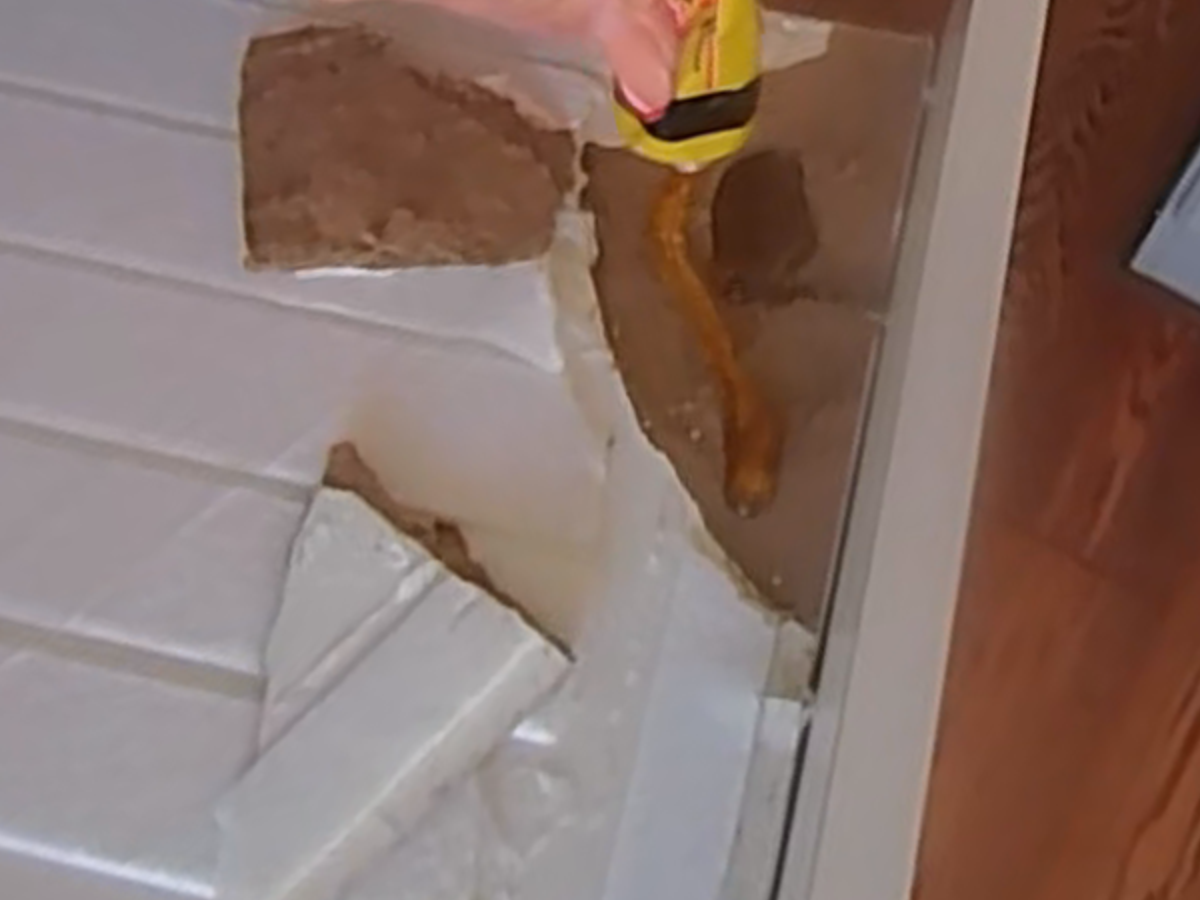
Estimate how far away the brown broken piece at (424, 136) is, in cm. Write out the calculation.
Edge pixels: (237, 151), (577, 151)
Real span: about 6.2 cm
Span in the image = 577 - 237 = 340 px
Focal length: about 1530 px
Depth = focal length * real span / span in the image = 1530 * 6.2 / 340 = 27.9 cm
